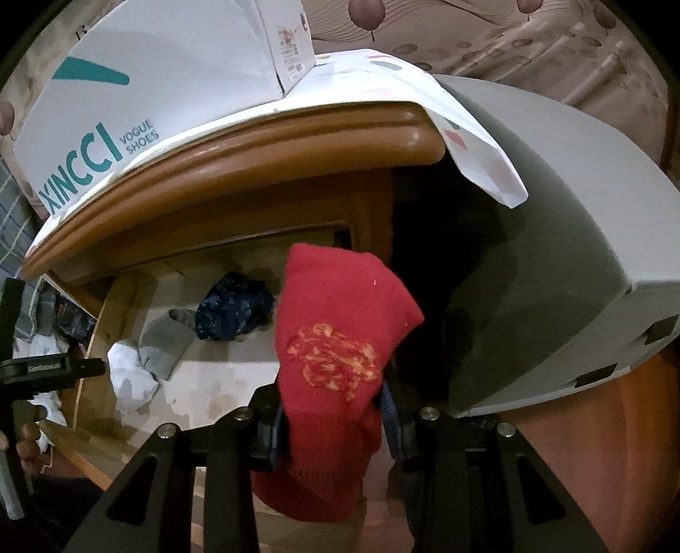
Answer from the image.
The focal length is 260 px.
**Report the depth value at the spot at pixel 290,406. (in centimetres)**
About 8 centimetres from the camera.

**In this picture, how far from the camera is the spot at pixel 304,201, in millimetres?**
The camera is 150 millimetres from the spot at pixel 304,201.

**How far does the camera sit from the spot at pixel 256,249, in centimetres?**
About 34 centimetres from the camera.

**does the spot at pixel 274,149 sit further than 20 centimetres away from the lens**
no

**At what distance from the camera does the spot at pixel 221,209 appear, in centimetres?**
Roughly 15 centimetres from the viewpoint.

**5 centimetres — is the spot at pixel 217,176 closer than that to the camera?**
no

